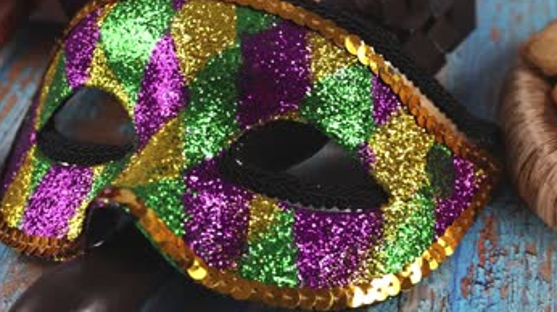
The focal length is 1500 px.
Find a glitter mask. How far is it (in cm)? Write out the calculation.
Position in the image: (210, 126)
Edge pixels: (31, 111), (490, 184)
Size in the image = √((490 − 31)² + (184 − 111)²) = 465 px
Real size ≈ 16.0 cm
Distance = focal length × real size / size in the image = 1500 × 16.0 / 465 = 51.6 cm
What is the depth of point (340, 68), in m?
0.51
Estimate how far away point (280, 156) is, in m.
0.54
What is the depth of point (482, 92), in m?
0.64
